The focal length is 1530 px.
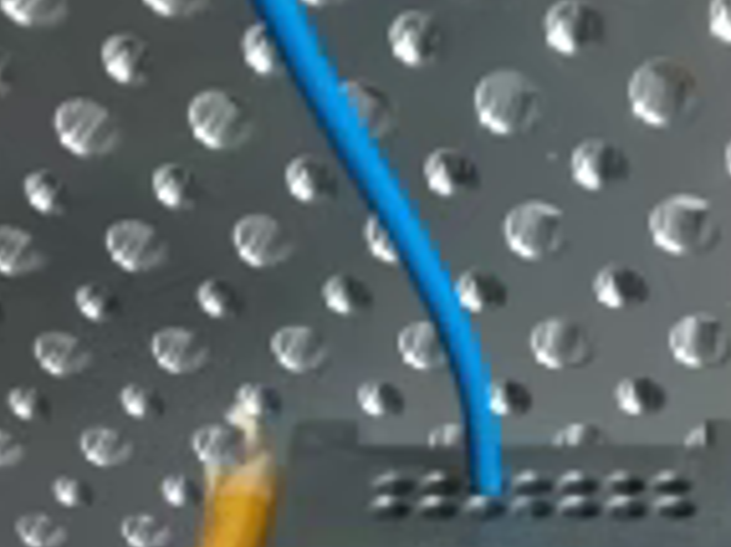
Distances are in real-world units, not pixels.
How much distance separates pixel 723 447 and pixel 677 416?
3.90 inches

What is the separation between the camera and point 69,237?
22.9cm

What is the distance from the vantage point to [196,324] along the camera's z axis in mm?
234

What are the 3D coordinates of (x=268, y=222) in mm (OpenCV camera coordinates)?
(-14, -7, 218)

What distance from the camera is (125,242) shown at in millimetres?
229

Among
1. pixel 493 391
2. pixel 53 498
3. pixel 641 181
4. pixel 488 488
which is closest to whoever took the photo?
pixel 488 488

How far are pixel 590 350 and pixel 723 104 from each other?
1.79 inches

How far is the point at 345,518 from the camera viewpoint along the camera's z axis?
4.60 inches

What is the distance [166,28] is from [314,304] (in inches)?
1.83

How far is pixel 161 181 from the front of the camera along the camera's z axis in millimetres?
219

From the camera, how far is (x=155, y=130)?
0.213 meters

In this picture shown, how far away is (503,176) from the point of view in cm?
20.2

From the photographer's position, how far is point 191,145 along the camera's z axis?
21.3cm

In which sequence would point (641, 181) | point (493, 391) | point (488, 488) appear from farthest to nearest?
1. point (493, 391)
2. point (641, 181)
3. point (488, 488)

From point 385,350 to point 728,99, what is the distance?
6.7 cm

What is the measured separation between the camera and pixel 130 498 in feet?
0.863

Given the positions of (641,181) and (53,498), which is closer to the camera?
(641,181)

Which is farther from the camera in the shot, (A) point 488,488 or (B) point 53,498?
(B) point 53,498

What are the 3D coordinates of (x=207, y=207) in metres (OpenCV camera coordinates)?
(-0.022, -0.009, 0.219)

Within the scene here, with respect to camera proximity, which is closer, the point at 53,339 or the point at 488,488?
the point at 488,488

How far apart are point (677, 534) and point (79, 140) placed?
0.130 metres

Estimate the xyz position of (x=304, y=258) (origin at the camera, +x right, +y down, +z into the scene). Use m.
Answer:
(-0.009, -0.002, 0.220)
